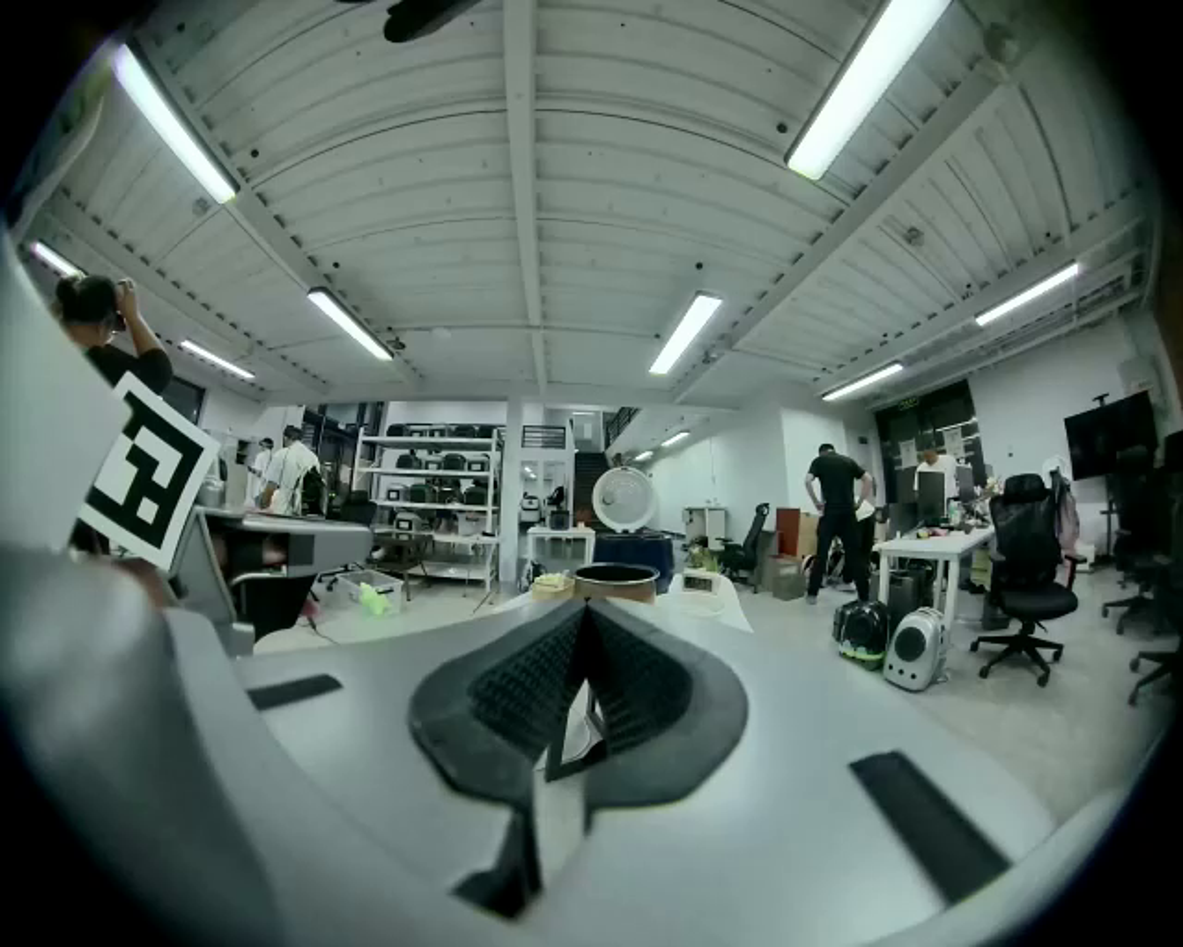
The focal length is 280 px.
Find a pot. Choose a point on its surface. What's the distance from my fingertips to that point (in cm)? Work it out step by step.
Where the fingertips would meet: pixel (571, 595), depth ≈ 10.7 cm
Pot: pixel (594, 583), depth ≈ 62.1 cm
Forward = object depth - fingertip depth = 62.1 - 10.7 = 51.4 cm
Right of the fingertips ≈ 2.1 cm
Down from the fingertips ≈ 22.5 cm
Distance = sqrt(forward^2 + right^2 + down^2) = sqrt(51.4^2 + 2.1^2 + 22.5^2) = 56.1 cm
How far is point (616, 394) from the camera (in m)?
4.18
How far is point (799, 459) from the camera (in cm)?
332.2
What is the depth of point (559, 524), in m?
3.45
